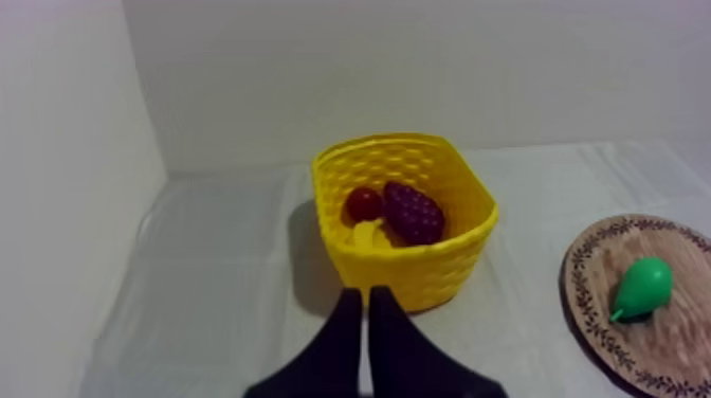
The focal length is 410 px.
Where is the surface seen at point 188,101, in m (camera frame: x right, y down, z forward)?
(-0.293, -0.179, 0.664)

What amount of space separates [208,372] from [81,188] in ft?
0.962

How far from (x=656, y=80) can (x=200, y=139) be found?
2.969ft

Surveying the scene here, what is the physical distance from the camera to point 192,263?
552mm

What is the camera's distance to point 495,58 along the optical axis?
2.073 feet

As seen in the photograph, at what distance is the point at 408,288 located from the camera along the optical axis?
404 millimetres

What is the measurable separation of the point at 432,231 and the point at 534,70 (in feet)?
1.226

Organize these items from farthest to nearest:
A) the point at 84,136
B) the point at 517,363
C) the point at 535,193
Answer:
the point at 535,193 → the point at 84,136 → the point at 517,363

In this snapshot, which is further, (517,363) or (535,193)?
(535,193)

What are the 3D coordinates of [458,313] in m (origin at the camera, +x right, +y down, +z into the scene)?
(0.115, 0.124, 0.436)

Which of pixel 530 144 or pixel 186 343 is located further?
pixel 530 144

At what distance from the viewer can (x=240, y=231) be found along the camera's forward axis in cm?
59.6

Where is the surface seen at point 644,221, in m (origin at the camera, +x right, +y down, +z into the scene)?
(0.427, 0.028, 0.493)

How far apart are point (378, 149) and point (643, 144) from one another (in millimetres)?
575

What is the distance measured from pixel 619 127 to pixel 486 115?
0.986 feet

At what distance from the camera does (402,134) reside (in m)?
0.565

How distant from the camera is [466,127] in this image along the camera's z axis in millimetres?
701

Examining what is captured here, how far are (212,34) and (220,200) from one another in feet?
0.917

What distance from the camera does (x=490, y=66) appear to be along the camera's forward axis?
64.0cm

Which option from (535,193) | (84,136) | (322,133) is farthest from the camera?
(322,133)

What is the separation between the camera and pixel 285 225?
591 mm

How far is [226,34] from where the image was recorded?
60.1 centimetres

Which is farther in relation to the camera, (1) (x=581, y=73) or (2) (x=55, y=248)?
(1) (x=581, y=73)
